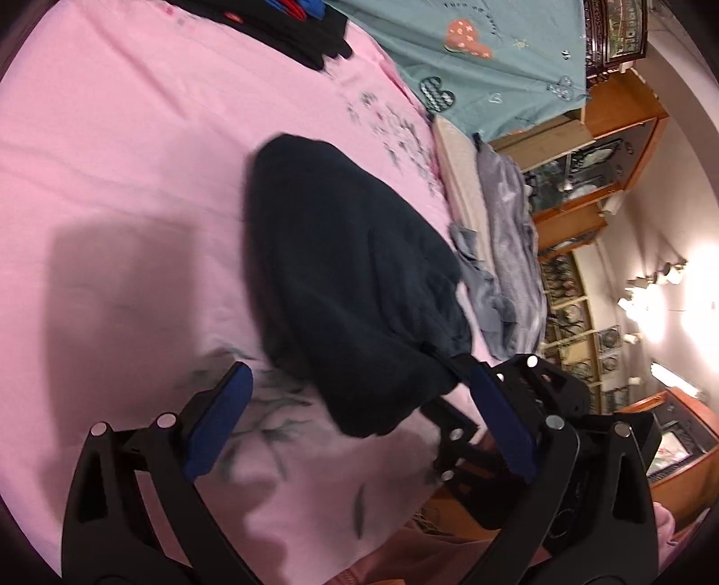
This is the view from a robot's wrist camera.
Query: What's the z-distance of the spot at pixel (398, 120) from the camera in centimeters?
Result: 50.6
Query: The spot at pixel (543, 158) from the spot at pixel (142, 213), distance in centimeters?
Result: 133.8
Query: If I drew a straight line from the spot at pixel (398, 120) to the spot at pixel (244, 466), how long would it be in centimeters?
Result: 60.8
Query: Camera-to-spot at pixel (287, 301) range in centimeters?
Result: 12.8
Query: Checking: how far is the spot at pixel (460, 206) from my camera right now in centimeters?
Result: 66.6
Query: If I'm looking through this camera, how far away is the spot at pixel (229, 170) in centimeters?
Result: 16.3
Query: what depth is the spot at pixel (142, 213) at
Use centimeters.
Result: 10.8
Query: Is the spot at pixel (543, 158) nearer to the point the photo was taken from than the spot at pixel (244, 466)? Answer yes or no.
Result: no
